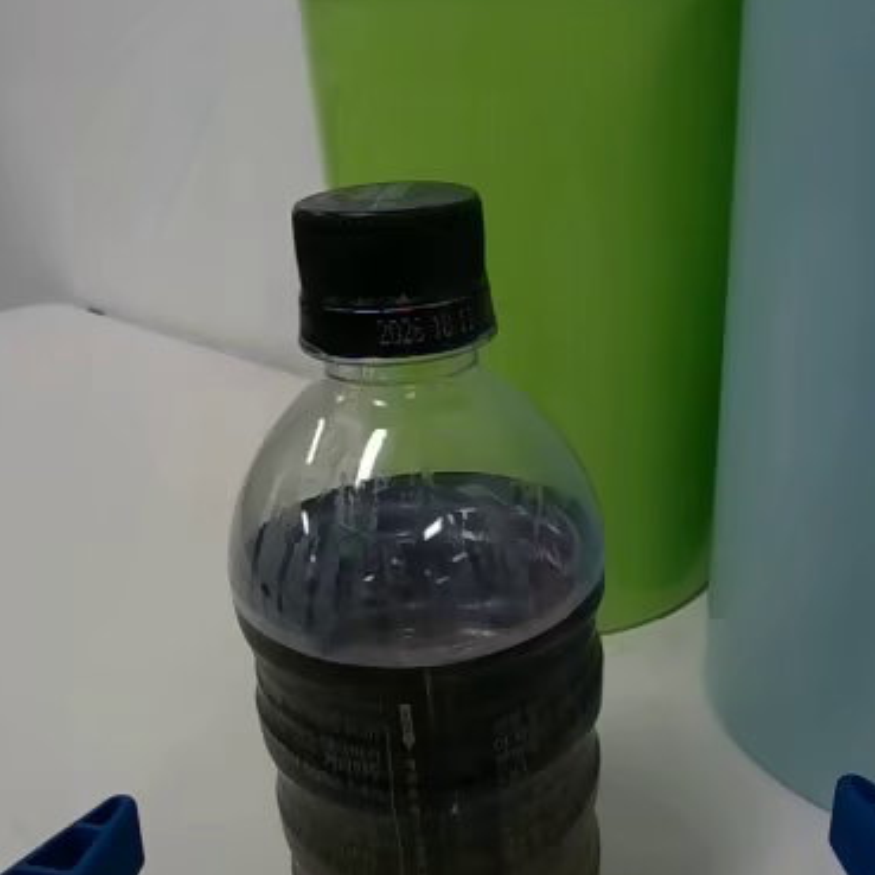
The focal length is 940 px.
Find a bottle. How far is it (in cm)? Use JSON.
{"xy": [420, 660], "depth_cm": 14.5}
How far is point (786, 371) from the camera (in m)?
0.227
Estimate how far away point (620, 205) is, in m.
0.264
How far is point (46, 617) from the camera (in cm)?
38.1
